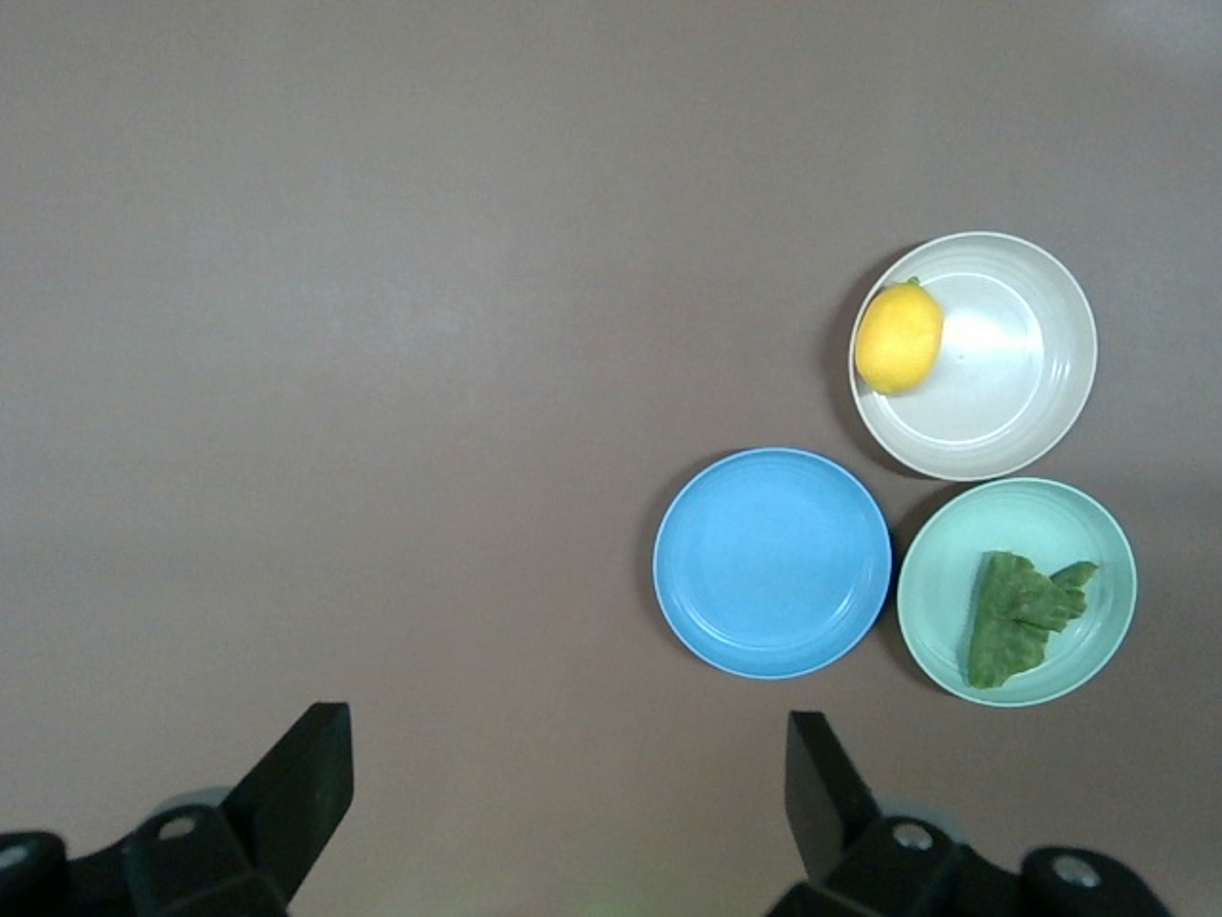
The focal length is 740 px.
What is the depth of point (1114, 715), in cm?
64.9
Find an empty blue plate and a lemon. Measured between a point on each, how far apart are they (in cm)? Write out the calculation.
Empty blue plate: pixel (772, 562), depth: about 63.6 cm
Lemon: pixel (898, 337), depth: about 55.6 cm
Difference across the image: about 19.6 cm
Depth difference = 63.6 - 55.6 = 8.0 cm
Total distance = sqrt(difference across the image^2 + depth difference^2) = sqrt(19.6^2 + 8.0^2) = 21.2 cm
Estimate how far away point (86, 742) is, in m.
0.68
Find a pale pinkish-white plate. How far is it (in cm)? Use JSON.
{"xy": [1001, 363], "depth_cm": 60.7}
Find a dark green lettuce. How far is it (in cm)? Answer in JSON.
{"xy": [1016, 612], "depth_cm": 60.9}
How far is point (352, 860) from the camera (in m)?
0.69
